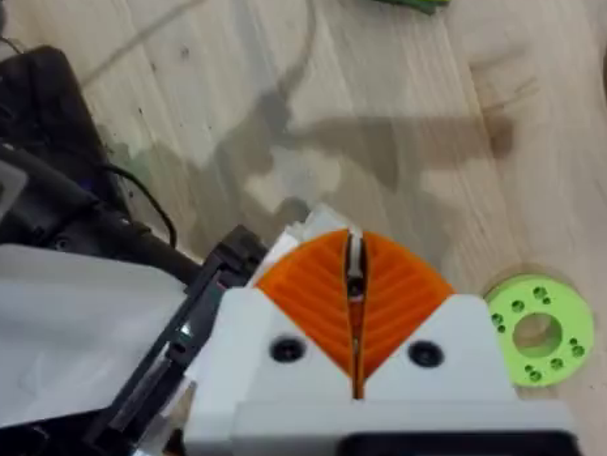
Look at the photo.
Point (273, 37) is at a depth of fourteen inches.
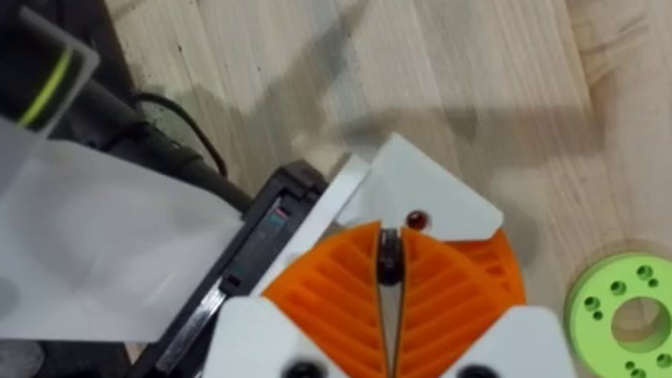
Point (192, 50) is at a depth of sixteen inches.
